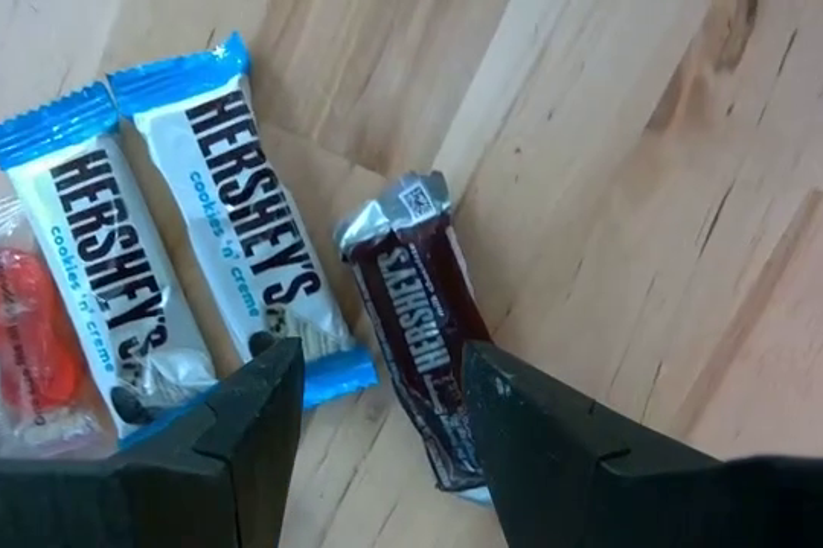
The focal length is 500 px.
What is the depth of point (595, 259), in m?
0.127
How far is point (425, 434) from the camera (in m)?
0.125
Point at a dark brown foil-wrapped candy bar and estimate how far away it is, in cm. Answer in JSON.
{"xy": [395, 235], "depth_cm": 11.7}
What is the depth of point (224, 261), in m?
0.118
